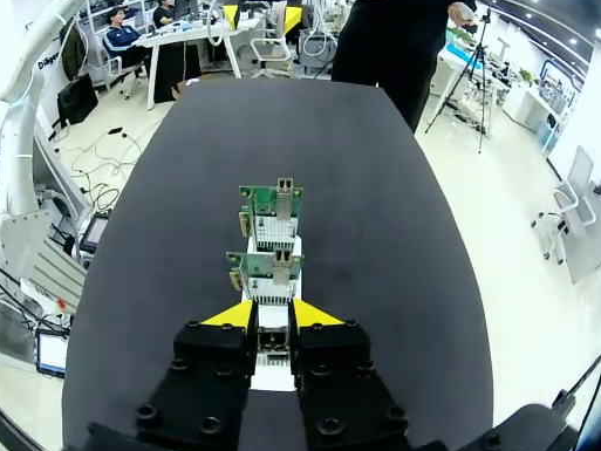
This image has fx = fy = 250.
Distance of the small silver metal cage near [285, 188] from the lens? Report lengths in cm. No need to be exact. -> 24 cm
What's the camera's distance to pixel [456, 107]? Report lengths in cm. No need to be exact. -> 249 cm
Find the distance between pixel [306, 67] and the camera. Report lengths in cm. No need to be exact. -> 222 cm
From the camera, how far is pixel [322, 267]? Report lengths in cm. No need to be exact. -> 36 cm
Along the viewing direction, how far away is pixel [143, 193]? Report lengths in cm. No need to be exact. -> 42 cm
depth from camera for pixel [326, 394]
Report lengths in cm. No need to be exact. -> 6 cm
